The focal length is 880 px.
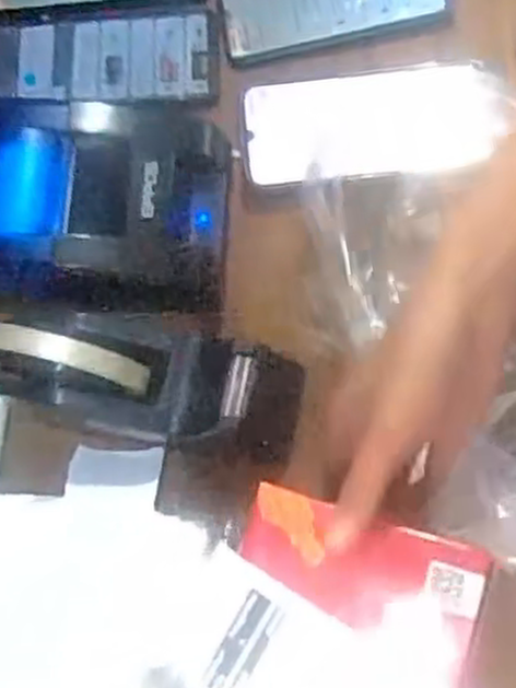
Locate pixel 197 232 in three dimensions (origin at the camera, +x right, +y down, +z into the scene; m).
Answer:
(-0.036, -0.069, 0.536)

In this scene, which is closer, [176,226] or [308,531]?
[308,531]

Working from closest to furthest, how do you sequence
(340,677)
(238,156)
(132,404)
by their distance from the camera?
(340,677), (132,404), (238,156)

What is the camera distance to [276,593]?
0.395m

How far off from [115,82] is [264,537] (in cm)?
33.9

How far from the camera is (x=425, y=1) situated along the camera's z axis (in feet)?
1.886

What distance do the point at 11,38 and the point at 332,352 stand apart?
335mm

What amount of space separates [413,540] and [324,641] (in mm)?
58

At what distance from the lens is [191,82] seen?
593 millimetres

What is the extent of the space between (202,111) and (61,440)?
23.3cm

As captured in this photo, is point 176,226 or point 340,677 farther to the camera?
point 176,226

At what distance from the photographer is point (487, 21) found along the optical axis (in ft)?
1.911

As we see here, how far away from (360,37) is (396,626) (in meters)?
0.387

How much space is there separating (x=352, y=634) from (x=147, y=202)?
0.268 m

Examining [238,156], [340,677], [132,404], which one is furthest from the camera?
[238,156]

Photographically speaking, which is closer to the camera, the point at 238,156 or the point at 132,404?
the point at 132,404

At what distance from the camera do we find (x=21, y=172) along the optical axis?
0.522m

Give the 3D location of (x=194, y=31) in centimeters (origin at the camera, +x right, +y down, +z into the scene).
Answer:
(-4.4, -21.7, 60.0)

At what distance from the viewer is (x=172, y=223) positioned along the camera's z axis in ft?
1.739

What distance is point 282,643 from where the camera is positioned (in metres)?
0.388

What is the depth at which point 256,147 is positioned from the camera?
0.567 meters

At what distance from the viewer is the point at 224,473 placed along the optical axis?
520 mm

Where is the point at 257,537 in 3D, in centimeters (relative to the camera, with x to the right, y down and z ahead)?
(0.1, 8.6, 40.8)
